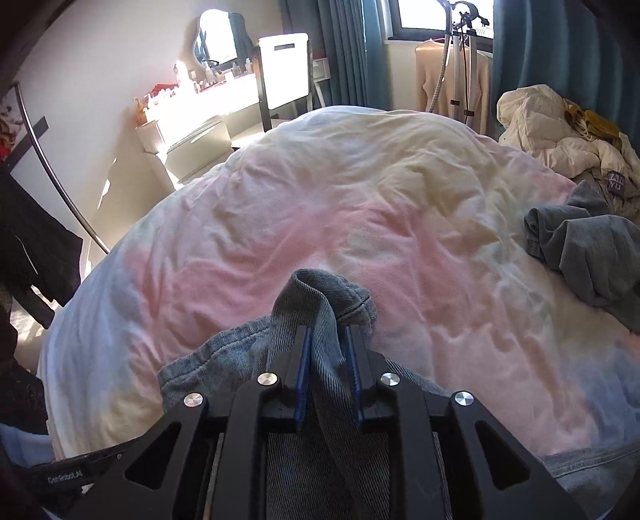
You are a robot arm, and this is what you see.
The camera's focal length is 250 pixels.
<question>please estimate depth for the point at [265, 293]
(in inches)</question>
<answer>8.5</answer>
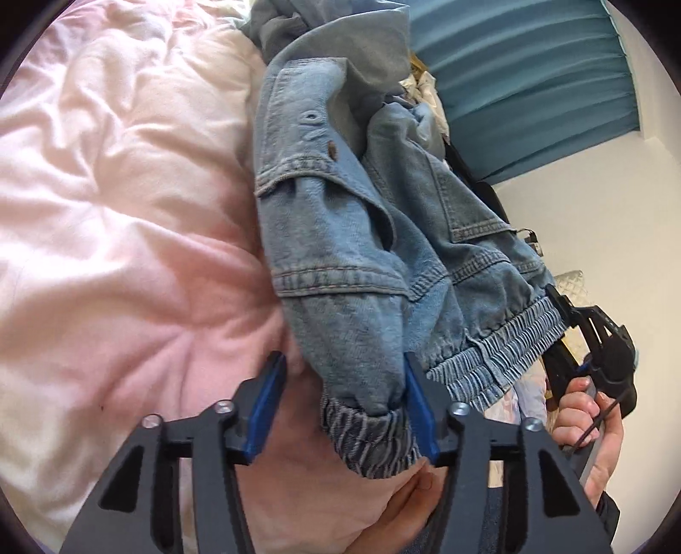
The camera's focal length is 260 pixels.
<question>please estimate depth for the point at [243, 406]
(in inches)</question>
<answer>3.0</answer>
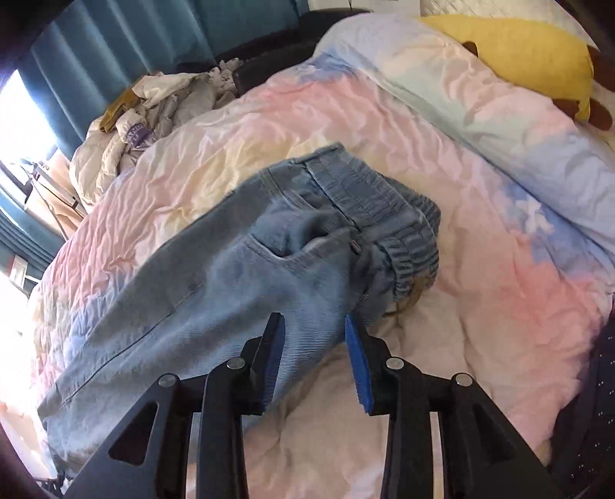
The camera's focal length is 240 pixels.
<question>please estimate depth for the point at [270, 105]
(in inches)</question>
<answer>15.1</answer>
